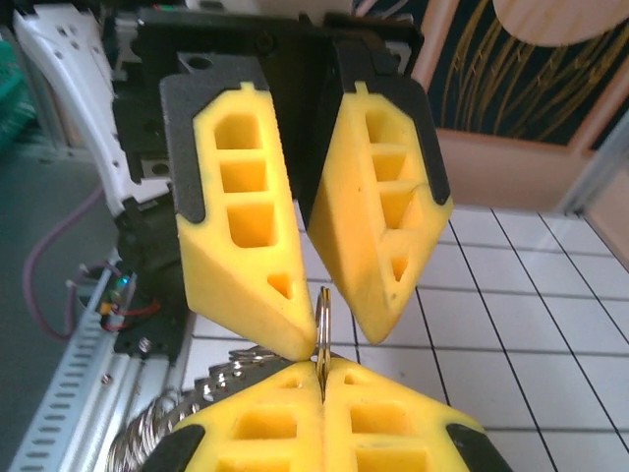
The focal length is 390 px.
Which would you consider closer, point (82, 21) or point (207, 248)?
point (207, 248)

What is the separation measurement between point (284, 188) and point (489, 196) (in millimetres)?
806

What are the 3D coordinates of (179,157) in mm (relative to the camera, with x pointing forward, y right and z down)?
(86, -30, -18)

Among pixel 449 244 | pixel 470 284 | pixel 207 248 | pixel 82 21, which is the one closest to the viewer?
pixel 207 248

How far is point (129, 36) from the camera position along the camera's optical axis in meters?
0.105

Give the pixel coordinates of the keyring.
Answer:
(321, 313)

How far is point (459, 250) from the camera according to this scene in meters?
0.640

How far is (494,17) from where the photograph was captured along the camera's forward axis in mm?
581

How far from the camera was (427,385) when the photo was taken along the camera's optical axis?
0.454m

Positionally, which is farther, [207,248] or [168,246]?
[168,246]

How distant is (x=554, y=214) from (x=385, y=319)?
81.2cm

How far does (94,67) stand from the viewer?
0.374 metres

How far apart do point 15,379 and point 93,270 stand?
0.147m

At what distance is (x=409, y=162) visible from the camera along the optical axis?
0.104m

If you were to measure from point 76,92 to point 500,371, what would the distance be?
56.2cm

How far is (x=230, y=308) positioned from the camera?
91 mm

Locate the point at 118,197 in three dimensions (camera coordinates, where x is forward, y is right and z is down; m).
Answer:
(0.380, -0.193, -0.042)

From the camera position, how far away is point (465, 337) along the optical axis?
20.17 inches
